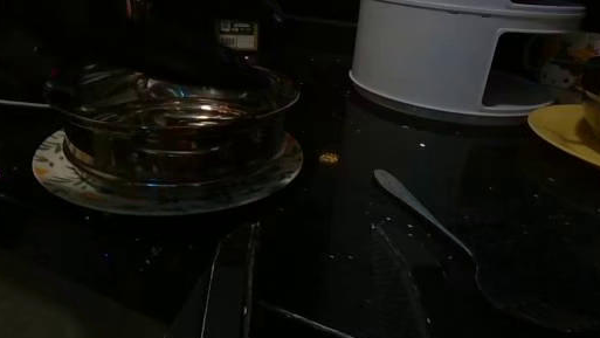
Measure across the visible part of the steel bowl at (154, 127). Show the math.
True size ≈ 14.3 cm
Opposite edges: (66, 125), (284, 131)
Size in the image = √((284 − 66)² + (131 − 125)²) = 218 px
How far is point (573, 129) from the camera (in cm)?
47.2
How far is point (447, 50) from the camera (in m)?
0.46
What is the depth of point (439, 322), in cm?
7.5
